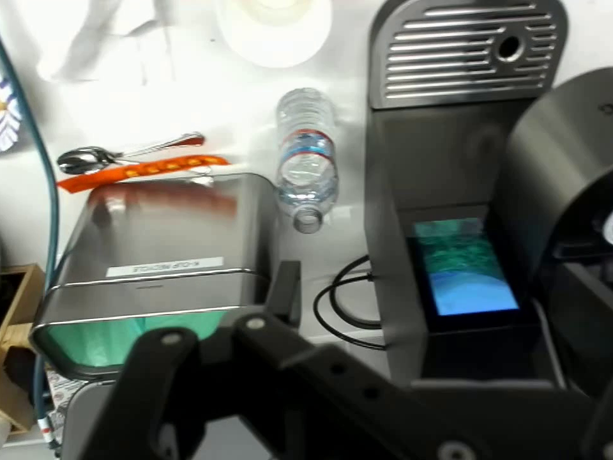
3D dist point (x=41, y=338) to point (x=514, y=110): 542 mm
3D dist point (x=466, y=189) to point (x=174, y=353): 351 mm
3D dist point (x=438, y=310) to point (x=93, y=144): 453 mm
